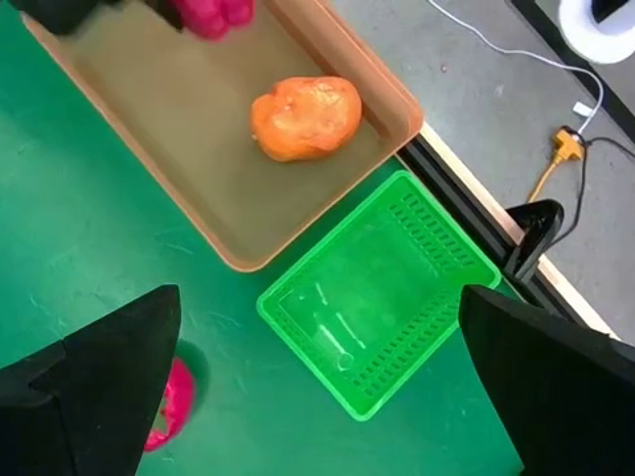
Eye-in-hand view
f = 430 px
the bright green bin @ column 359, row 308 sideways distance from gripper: 0.047 m right
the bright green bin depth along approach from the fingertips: 0.219 m
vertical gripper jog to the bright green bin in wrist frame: 0.128 m down
